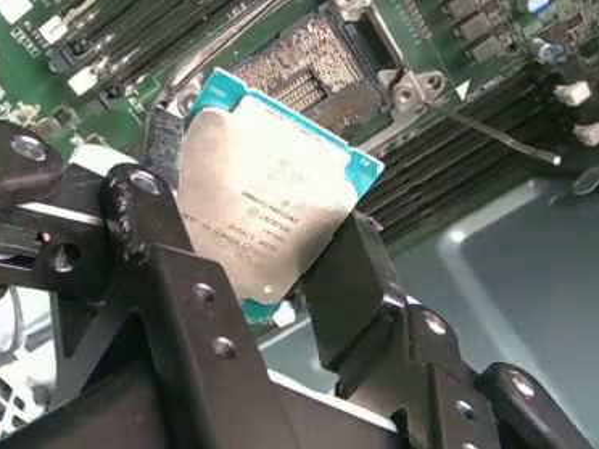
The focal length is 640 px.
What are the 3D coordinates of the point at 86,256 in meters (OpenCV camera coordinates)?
(-0.036, 0.005, 0.103)

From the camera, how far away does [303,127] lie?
0.460 ft

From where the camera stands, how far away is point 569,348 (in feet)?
0.74

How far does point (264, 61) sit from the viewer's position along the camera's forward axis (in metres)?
0.25

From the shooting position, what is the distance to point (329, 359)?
131 millimetres

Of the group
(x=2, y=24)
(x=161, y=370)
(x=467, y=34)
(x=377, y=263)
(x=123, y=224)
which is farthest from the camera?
(x=467, y=34)

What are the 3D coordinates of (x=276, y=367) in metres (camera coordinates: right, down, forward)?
(-0.011, 0.066, 0.296)

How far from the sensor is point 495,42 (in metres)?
0.26

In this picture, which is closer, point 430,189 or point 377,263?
point 377,263

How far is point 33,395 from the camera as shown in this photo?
13.05 inches

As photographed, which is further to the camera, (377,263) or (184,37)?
(184,37)

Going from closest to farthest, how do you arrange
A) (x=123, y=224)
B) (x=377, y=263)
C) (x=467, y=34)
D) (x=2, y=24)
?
1. (x=123, y=224)
2. (x=377, y=263)
3. (x=2, y=24)
4. (x=467, y=34)

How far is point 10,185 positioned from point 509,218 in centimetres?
24.3

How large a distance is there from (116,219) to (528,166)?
234 mm

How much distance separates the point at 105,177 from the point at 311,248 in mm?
57

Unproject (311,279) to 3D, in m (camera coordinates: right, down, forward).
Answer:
(0.002, 0.013, 0.152)

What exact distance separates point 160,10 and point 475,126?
136mm

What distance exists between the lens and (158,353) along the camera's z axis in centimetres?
7.7

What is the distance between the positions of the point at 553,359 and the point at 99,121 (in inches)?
7.52

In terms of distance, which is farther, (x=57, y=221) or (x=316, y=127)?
(x=316, y=127)

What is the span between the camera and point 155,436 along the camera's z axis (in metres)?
0.07

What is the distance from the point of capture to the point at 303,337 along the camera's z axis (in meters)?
0.30
